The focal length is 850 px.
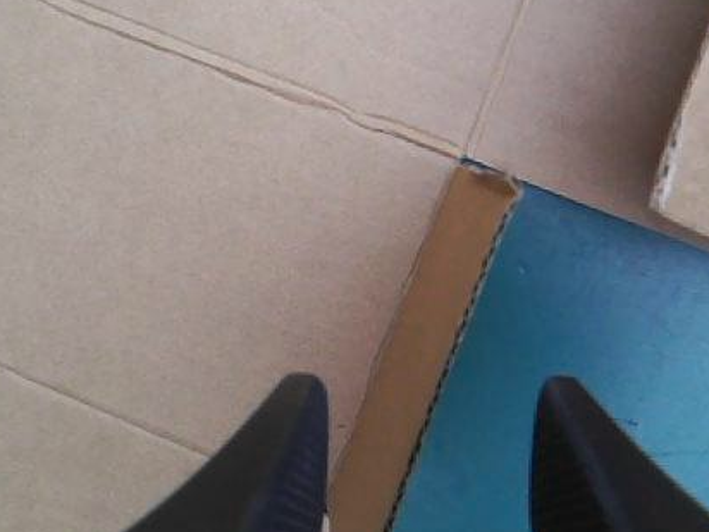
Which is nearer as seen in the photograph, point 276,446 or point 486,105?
point 276,446

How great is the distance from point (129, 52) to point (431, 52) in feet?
0.268

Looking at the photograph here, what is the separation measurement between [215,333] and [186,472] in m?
0.039

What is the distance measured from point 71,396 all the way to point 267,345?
5.6cm

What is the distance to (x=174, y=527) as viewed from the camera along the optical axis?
8.3 centimetres

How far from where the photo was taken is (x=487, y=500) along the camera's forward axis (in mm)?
227

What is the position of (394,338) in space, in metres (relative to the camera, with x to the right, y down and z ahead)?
(0.010, 0.018, 0.215)

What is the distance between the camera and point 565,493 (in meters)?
0.099

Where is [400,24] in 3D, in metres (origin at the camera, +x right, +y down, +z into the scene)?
(0.012, -0.064, 0.221)

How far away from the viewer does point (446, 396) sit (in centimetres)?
22.7

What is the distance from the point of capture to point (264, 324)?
23.3 centimetres

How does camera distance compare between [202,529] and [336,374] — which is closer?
[202,529]

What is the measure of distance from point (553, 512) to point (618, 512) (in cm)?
2.2

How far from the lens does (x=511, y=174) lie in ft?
0.719

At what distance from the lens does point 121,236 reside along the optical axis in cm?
23.7

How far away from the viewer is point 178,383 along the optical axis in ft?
0.780

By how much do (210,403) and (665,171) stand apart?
0.466 ft

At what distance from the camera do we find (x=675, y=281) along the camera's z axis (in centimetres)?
21.6

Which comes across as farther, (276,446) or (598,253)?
(598,253)

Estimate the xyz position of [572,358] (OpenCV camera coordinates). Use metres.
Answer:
(0.057, 0.024, 0.221)

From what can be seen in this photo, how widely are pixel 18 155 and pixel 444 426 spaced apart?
5.40 inches
